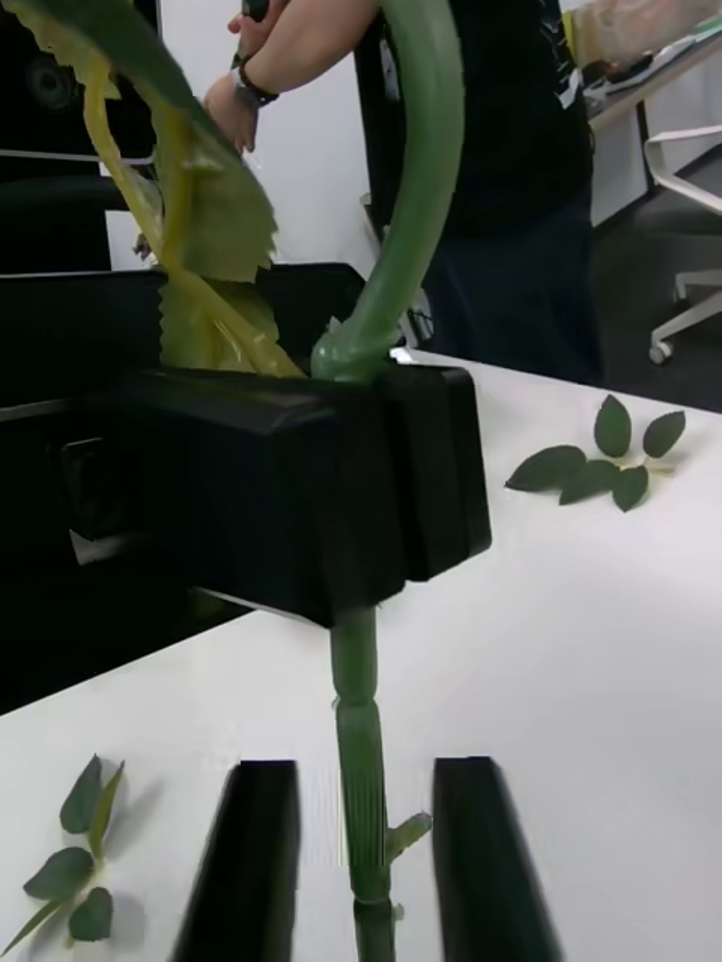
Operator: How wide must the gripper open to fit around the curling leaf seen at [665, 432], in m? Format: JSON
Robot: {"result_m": 0.025}
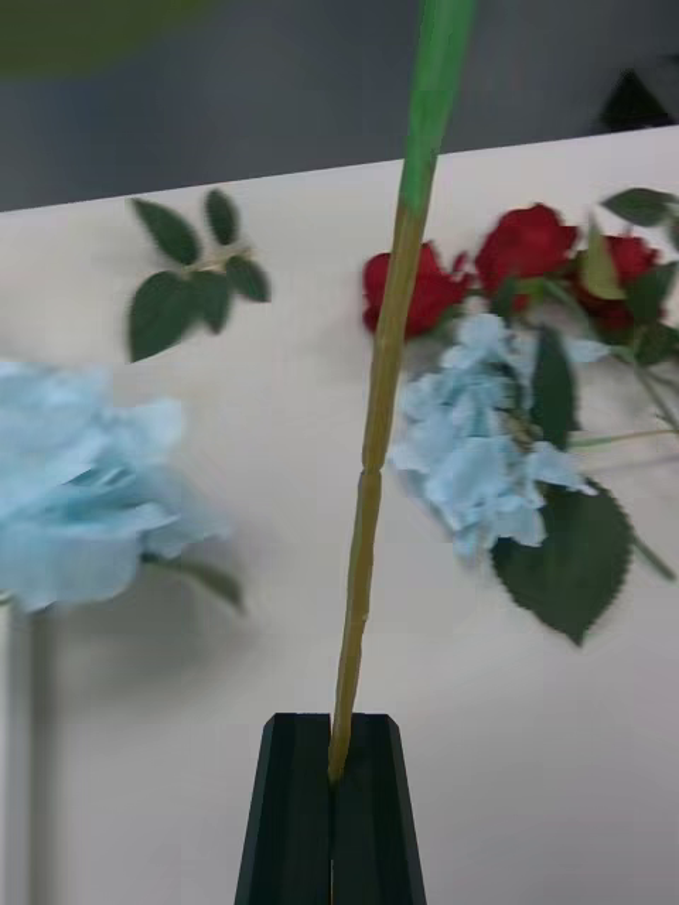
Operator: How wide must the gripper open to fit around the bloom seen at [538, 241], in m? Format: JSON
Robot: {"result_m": 0.076}
